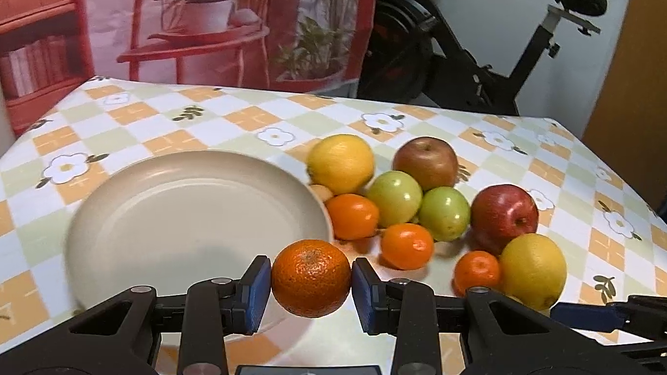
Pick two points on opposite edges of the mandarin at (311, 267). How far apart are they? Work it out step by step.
Actual size: about 3.5 cm
Endpoints: (311, 239), (311, 318)
Size in the image = 318 - 239 = 79 px
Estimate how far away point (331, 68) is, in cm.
128.3
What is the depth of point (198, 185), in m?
0.31
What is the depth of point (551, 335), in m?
0.06
